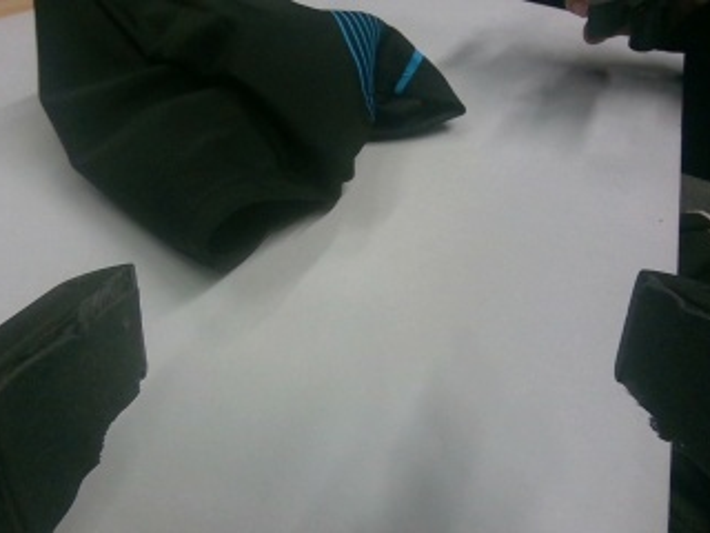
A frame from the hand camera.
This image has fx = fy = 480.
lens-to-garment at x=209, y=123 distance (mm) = 213
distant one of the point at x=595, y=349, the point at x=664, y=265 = point at x=664, y=265
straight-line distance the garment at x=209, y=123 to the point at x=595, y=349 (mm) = 192
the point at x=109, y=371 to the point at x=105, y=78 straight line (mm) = 209
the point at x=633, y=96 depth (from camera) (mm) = 389
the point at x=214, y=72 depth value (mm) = 220
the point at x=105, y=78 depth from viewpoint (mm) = 231
